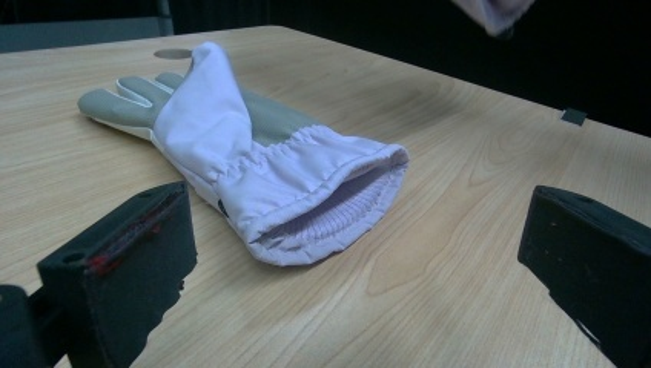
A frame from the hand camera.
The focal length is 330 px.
Is the surface at (126, 146) further away from the camera than the lilac glove near (254, 164)? (Y/N)
Y

How far back is the table near (461, 190) relative to the surface at (278, 141), as seen by the camera, in inches?
By about 1.3 in.

Estimate the camera's range to the surface at (60, 120). Report lengths in inches.
It's about 10.2 in away.

what depth is the surface at (114, 109) at
Report lengths in inches.
Around 9.4 in.

Quick one: depth of the surface at (604, 112), in inches?
Close to 15.3 in.

